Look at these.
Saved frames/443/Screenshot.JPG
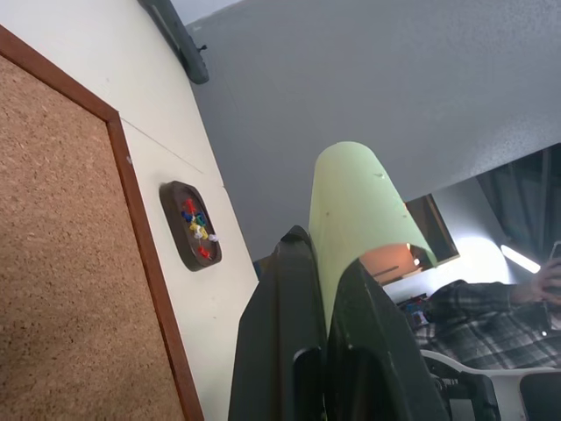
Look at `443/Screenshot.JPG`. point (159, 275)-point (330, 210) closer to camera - Point (330, 210).
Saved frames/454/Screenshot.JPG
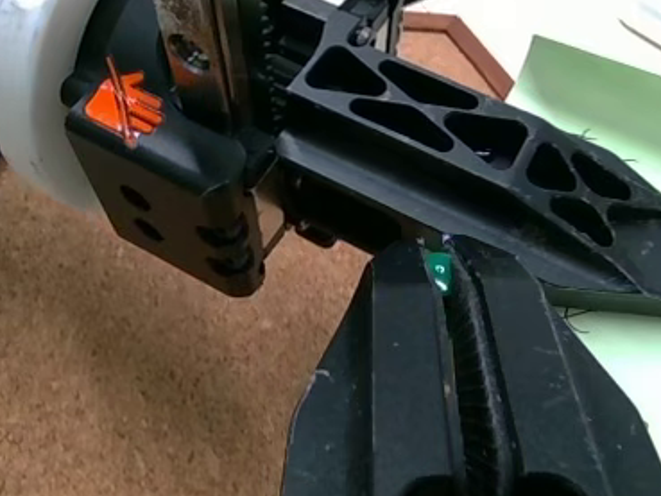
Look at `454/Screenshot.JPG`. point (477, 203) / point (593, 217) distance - 1.7 centimetres.
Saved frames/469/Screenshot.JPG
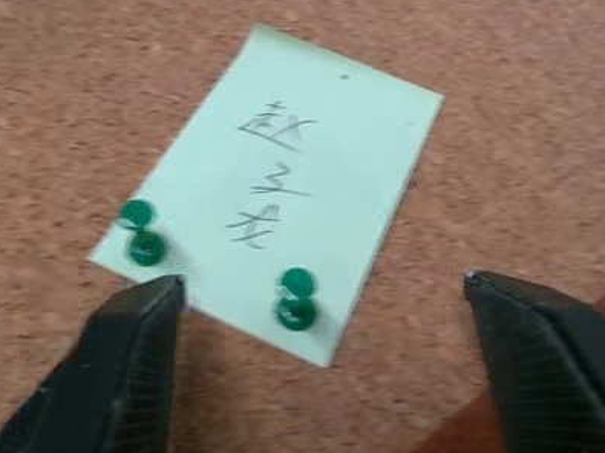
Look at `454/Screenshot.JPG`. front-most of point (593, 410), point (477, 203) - Point (593, 410).
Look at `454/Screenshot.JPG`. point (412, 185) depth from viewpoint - 10.5 centimetres.
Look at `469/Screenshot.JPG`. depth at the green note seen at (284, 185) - 13.2 centimetres.
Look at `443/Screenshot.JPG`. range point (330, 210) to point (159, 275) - 18.2 centimetres.
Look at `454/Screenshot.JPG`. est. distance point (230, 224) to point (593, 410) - 5.8 centimetres.
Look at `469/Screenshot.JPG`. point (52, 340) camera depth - 10.7 centimetres.
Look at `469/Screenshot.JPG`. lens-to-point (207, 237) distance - 12.2 centimetres.
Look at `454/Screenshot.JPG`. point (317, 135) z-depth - 10.8 centimetres.
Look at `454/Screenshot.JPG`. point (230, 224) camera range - 10.4 centimetres.
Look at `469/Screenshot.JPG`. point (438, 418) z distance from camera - 10.8 centimetres.
